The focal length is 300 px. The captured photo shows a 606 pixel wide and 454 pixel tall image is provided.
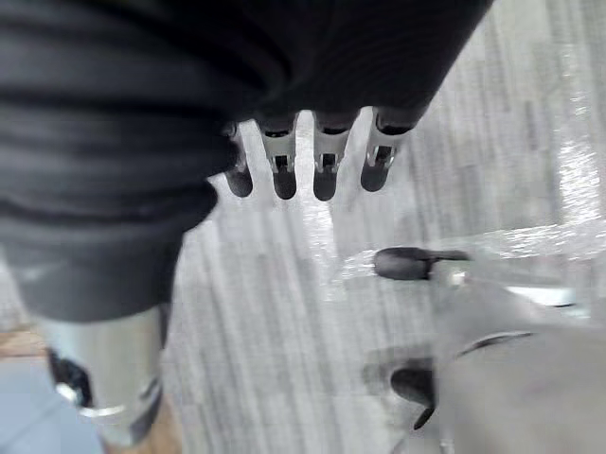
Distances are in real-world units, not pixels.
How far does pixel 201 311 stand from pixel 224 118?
2.552 feet

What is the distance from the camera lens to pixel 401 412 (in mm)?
678

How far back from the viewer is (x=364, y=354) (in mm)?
685

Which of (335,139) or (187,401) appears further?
(187,401)

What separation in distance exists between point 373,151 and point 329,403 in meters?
0.734

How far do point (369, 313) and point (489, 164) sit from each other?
37.8cm

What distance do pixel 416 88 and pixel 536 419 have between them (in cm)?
23.4

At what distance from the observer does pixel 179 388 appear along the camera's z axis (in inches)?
33.07

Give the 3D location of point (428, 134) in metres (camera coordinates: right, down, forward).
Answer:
(0.270, -0.207, 0.583)

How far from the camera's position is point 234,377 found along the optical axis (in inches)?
31.09

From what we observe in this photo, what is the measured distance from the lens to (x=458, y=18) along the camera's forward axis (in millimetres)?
64

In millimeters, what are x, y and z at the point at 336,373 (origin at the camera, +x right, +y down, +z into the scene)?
(113, 313, 713)

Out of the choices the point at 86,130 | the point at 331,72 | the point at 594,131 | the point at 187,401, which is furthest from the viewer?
the point at 187,401

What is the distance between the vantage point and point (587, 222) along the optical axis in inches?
21.42

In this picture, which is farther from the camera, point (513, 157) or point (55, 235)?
point (513, 157)

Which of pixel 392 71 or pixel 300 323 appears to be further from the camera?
pixel 300 323

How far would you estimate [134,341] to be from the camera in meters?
0.073

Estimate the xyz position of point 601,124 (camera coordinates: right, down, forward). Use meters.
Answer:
(0.551, -0.207, 0.519)

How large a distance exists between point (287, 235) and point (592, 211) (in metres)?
0.574

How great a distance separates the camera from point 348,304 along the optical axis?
0.678m

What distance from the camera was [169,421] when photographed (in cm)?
87.5

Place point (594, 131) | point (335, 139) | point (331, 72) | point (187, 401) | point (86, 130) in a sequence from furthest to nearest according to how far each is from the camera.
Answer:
point (187, 401) > point (594, 131) > point (335, 139) > point (331, 72) > point (86, 130)

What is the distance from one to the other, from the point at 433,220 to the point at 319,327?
344 mm
